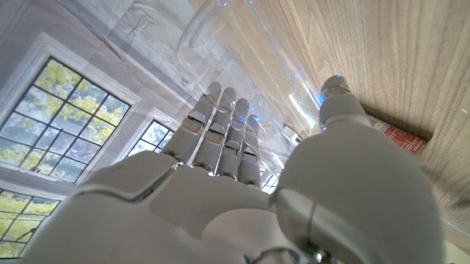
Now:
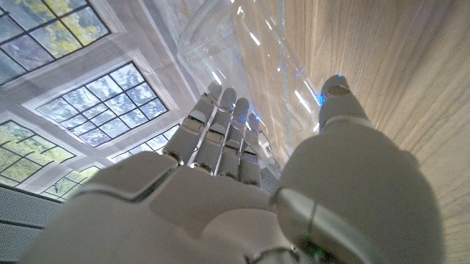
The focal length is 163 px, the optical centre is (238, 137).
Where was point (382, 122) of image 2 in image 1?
[408, 78]
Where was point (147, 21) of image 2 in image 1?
[154, 82]
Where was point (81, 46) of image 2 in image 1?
[114, 127]
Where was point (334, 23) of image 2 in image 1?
[315, 10]
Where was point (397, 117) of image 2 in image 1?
[423, 69]
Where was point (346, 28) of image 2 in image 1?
[328, 10]
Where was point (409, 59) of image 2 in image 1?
[409, 12]
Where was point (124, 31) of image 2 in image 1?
[140, 99]
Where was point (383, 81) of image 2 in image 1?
[390, 41]
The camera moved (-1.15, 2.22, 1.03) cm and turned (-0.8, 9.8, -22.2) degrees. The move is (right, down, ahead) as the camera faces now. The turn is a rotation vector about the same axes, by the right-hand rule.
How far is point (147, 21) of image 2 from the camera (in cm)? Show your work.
Match in image 1: (154, 82)
Lens distortion: small, but non-square pixels can throw off triangulation
Depth ≈ 39.8 cm
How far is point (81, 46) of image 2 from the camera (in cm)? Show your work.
Match in image 1: (114, 127)
Lens distortion: small, but non-square pixels can throw off triangulation
Depth ≈ 37.5 cm
